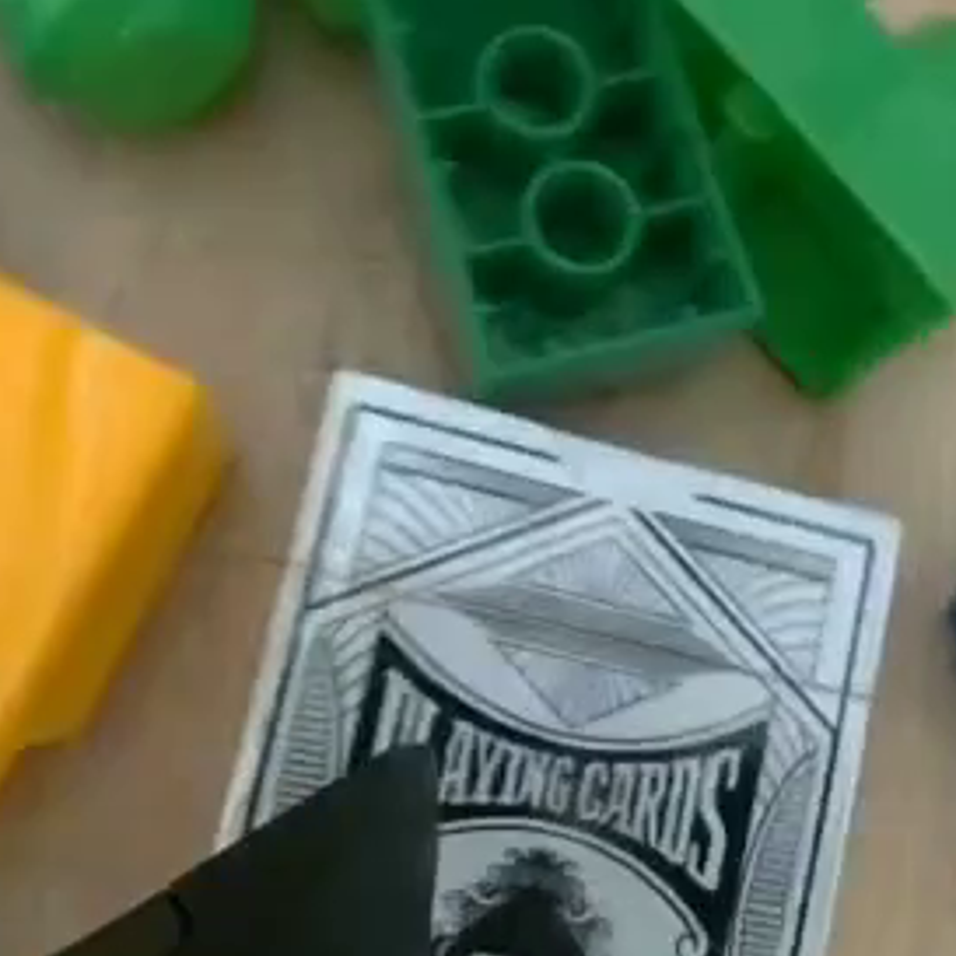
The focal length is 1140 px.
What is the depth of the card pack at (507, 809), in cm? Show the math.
Real span ~ 6.6 cm
Edges: (238, 761), (838, 868)
Apparent span = sqrt((838 - 238)**2 + (868 - 761)**2) = 609 px
Depth = focal length * real span / apparent span = 1140 * 6.6 / 609 = 12.4 cm
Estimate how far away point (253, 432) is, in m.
0.128
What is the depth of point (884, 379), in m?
0.147
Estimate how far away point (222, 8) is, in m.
0.115
